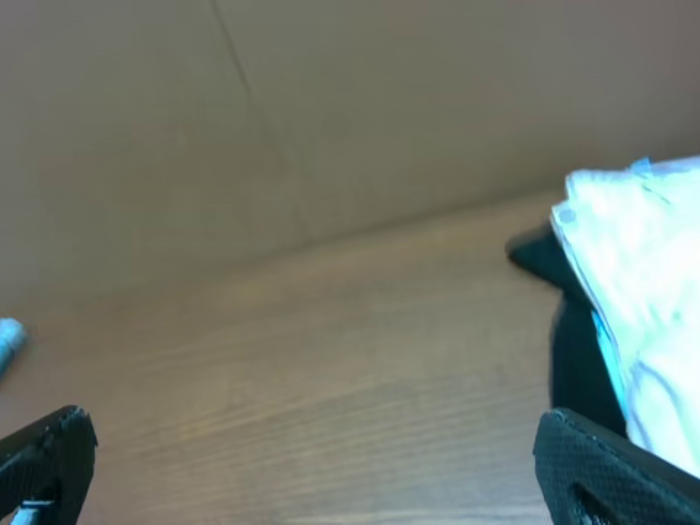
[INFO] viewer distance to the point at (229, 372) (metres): 0.524
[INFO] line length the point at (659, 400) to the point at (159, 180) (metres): 0.558
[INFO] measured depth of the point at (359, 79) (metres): 0.520
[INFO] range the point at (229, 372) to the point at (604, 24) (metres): 0.541
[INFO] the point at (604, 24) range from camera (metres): 0.501
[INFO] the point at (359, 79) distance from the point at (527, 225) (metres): 0.263
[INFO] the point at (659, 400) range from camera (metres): 0.340
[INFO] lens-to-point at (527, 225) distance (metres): 0.583
